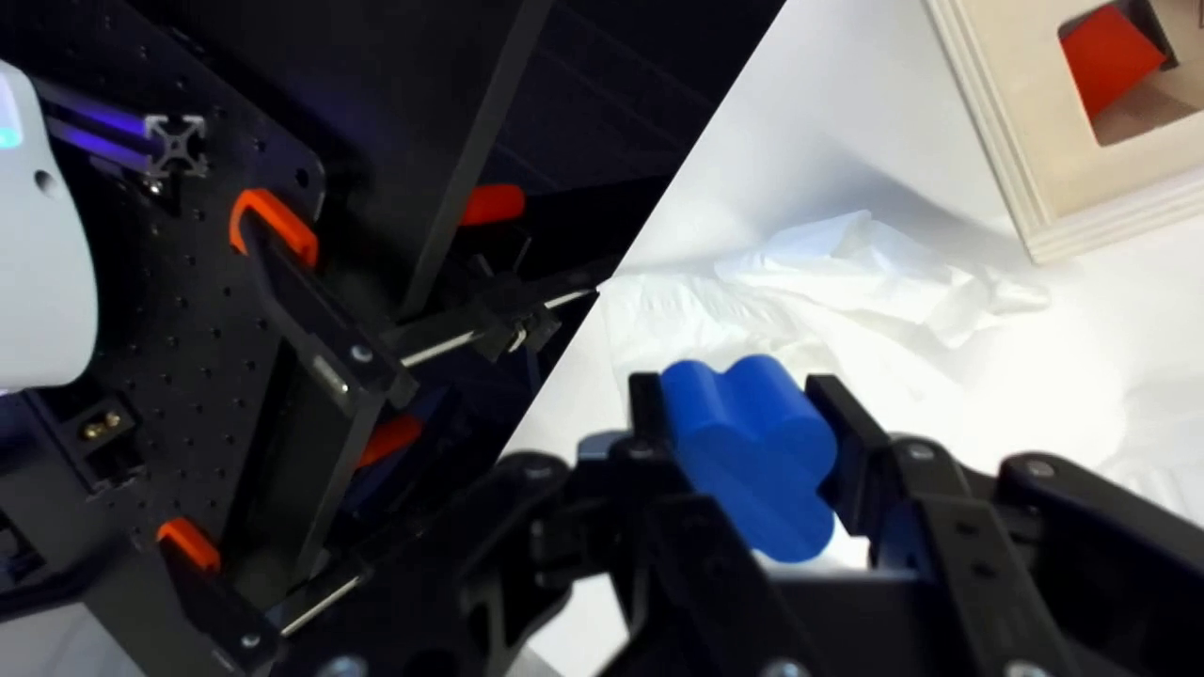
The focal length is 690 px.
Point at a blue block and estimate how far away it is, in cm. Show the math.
Position in the image: (754, 440)
Edge pixels: (688, 361), (827, 542)
Apparent size = sqrt((827 - 688)**2 + (542 - 361)**2) = 228 px
Physical size ~ 5.1 cm
Distance = focal length * physical size / apparent size = 690 * 5.1 / 228 = 15.4 cm
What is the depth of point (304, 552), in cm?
37.3
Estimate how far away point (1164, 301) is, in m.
0.301
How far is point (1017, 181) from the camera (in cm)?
19.0
